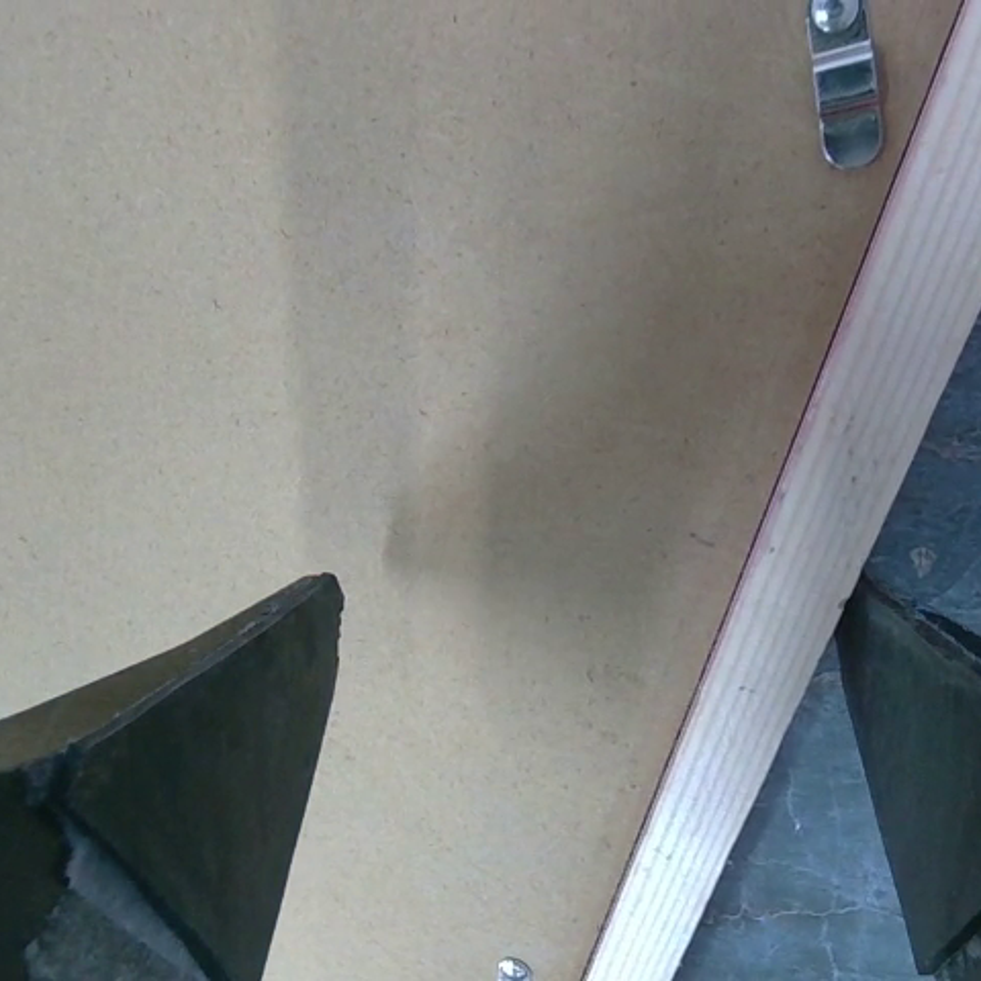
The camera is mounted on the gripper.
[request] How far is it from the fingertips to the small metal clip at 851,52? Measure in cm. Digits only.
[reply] 9.0
